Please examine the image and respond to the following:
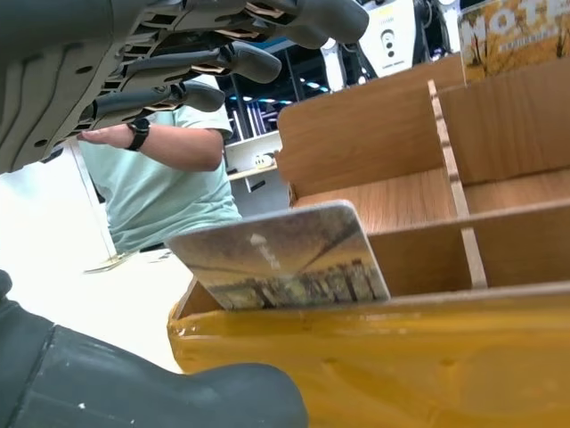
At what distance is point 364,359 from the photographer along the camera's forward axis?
0.339ft

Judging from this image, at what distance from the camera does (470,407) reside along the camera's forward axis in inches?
3.82

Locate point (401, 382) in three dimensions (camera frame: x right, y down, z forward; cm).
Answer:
(3.0, 4.4, 10.1)

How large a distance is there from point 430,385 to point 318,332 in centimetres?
3.1

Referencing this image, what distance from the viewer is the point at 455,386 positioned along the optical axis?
0.097m

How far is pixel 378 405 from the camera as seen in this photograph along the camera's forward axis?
105mm

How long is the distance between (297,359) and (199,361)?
3.6 centimetres

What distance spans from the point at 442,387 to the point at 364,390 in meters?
0.020

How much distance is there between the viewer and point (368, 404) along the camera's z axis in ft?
0.347

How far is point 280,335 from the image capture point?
0.364ft

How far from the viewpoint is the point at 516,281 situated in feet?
0.396

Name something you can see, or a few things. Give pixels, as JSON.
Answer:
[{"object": "printed card", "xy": [280, 254]}]

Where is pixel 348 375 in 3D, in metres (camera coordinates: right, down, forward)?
(0.017, 0.044, 0.106)

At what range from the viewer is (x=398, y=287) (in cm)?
13.4
